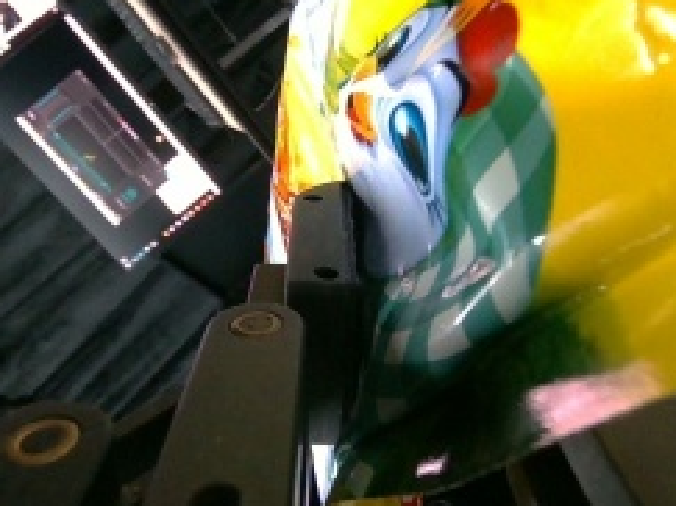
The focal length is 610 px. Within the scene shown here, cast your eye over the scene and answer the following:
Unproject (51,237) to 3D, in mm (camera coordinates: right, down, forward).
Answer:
(-964, -53, 2040)

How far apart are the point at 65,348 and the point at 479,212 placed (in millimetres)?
2303

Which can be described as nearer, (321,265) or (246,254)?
(321,265)

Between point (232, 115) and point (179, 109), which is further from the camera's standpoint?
point (179, 109)

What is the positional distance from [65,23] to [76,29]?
3.0 cm

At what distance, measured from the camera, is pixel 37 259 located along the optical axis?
6.711 ft

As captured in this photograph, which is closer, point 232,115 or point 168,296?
point 232,115

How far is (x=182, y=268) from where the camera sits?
180.4 centimetres

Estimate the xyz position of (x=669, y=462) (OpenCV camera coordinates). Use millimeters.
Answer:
(32, 20, 58)

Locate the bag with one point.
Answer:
[593,112]

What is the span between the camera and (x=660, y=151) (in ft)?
0.20

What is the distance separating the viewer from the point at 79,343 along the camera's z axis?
2141mm

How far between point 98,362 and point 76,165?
83.0 centimetres

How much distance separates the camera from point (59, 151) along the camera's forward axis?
1.64 meters

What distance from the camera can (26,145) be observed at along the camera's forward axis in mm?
1615

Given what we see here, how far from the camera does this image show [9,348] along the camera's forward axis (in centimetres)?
208.8

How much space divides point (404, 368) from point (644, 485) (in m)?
0.03

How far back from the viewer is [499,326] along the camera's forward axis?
0.07m
